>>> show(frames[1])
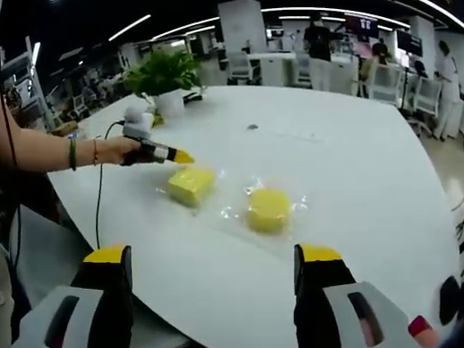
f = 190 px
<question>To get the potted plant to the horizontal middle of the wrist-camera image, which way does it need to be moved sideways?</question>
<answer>right</answer>
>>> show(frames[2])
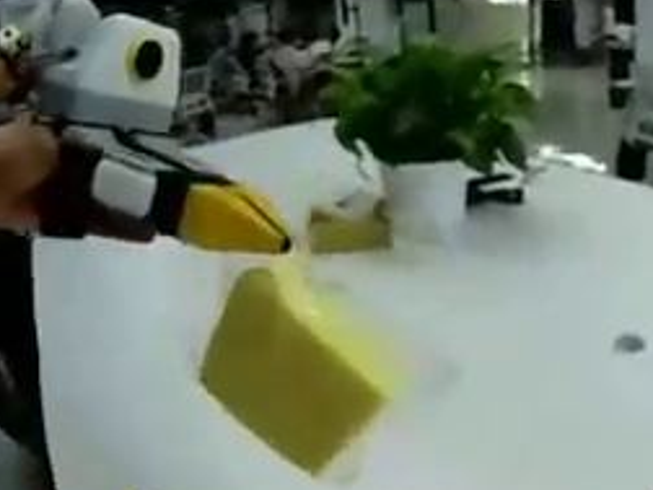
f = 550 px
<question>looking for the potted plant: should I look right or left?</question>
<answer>right</answer>
